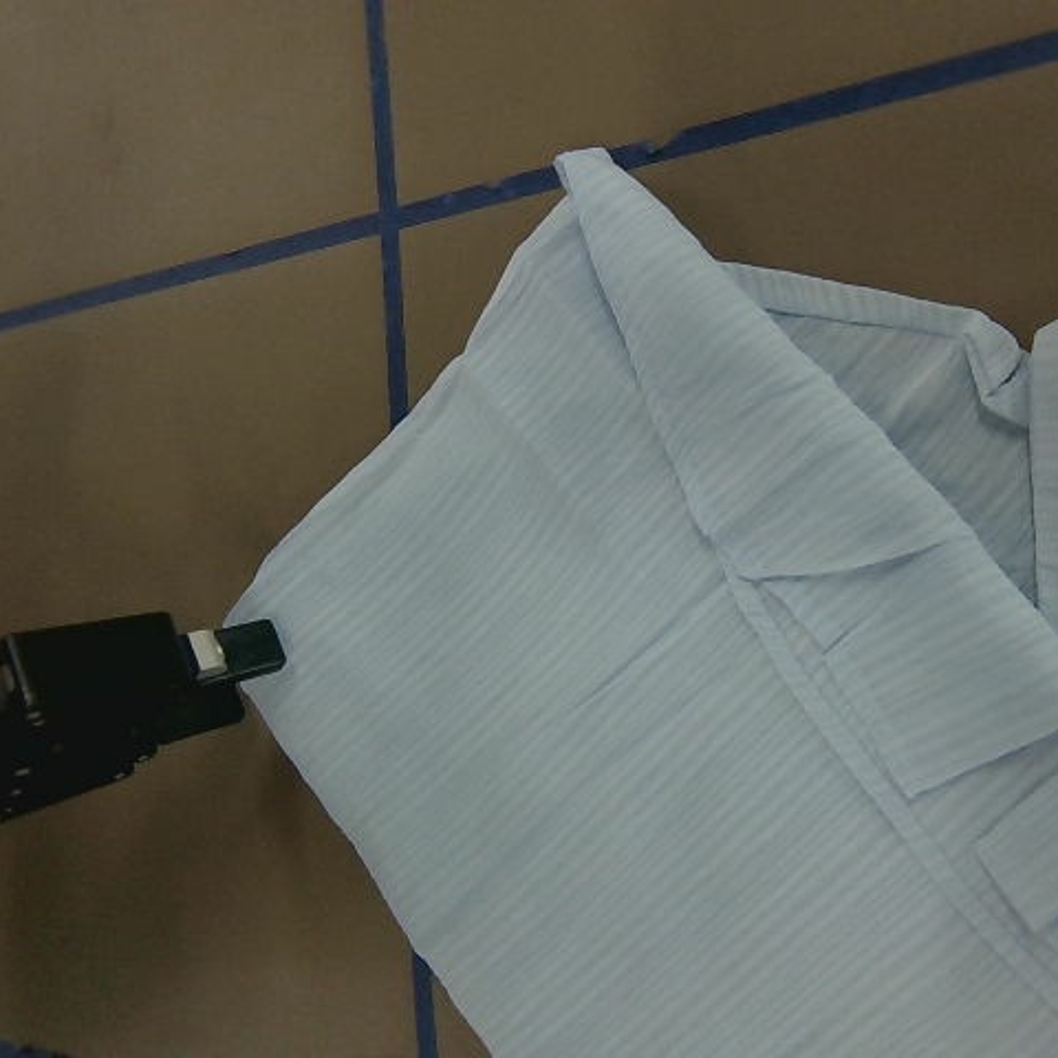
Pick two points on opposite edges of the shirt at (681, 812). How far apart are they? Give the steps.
Actual size ≈ 27.4 cm
Endpoints: (454, 996), (1024, 537)
Apparent size = √((1024 - 454)² + (996 - 537)²) = 732 px
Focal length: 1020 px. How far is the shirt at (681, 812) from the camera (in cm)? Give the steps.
Distance from the camera = focal length · actual size / apparent size = 1020 · 27.4 / 732 = 38.2 cm
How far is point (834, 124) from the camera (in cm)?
35.9
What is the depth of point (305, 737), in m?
0.440
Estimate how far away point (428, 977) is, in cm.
42.3
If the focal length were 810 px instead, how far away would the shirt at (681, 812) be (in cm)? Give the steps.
Distance from the camera = focal length · actual size / apparent size = 810 · 27.4 / 732 = 30.3 cm
